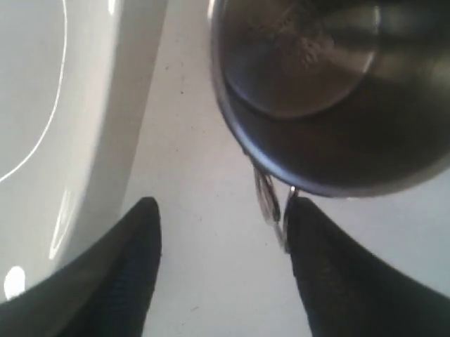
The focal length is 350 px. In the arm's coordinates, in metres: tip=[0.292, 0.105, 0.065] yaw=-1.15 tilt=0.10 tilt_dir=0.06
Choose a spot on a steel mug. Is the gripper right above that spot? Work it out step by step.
Steel mug: pixel (330, 92)
Spot straight below the gripper: (218, 189)
Gap right in the image ≈ 0.048 m
Gap up in the image ≈ 0.050 m
Image right, in the arm's axes = (cos(yaw), sin(yaw)) = (cos(-1.15), sin(-1.15)) = (0.408, -0.913)
Image up, in the arm's axes = (-sin(yaw), cos(yaw)) = (0.913, 0.408)
Move = gap right * image right + gap up * image up = 0.048 * (0.408, -0.913) + 0.050 * (0.913, 0.408) = (0.065, -0.023) m
Target = tip + move = (0.292, 0.105) + (0.065, -0.023) = (0.357, 0.082) m
Distance to move = sqrt(0.065^2 + (-0.023)^2) = 0.069 m
Lined up (within 0.02 m)? 0.069 >= 0.02, so no
